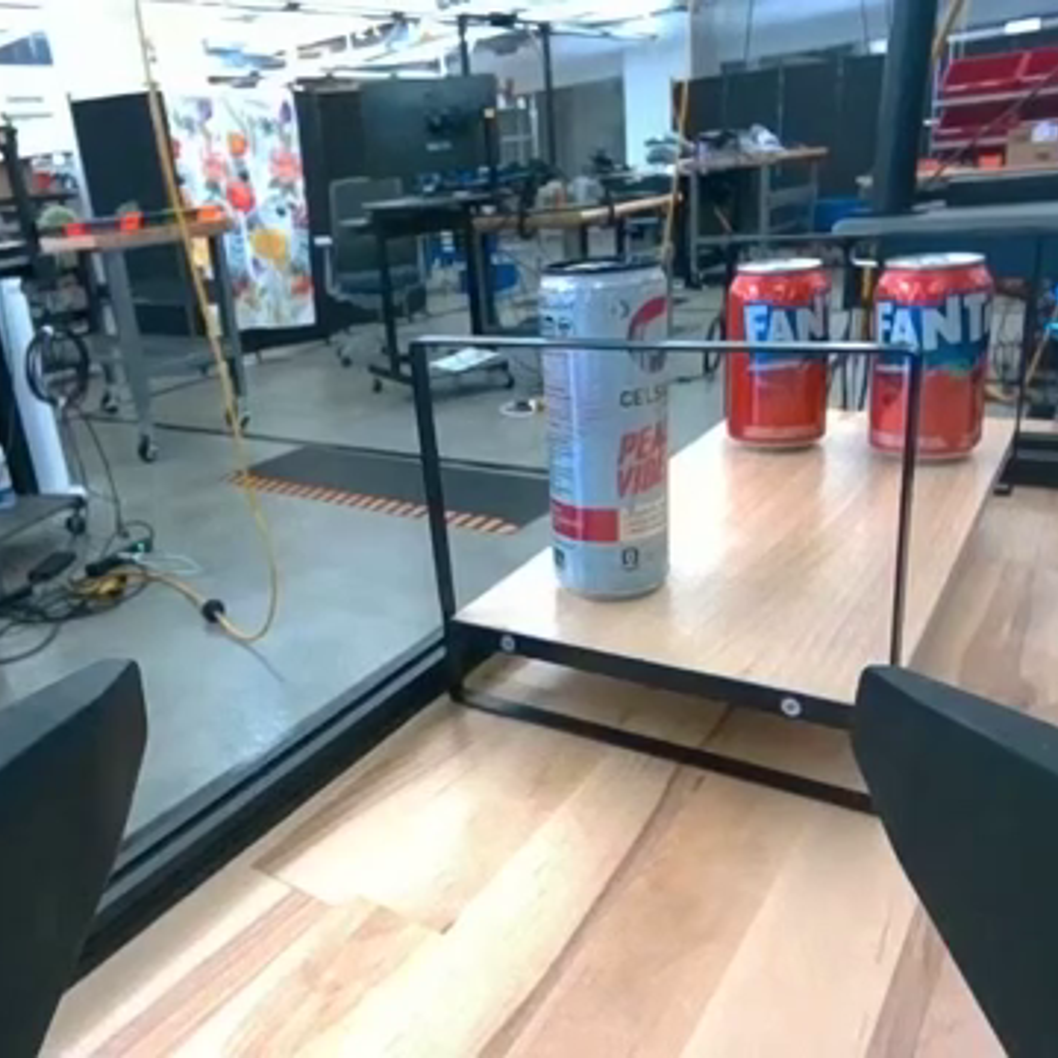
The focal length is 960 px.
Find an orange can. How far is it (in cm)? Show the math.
Position in the image: (777, 292)
Edge pixels: (776, 445), (780, 260)
Size in the image = √((780 - 776)² + (445 - 260)²) = 185 px
Actual size ≈ 12.0 cm
Distance from the camera = focal length · actual size / size in the image = 960 · 12.0 / 185 = 62.3 cm
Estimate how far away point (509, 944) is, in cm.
31.8
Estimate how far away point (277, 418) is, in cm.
467.3
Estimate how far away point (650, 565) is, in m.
0.458
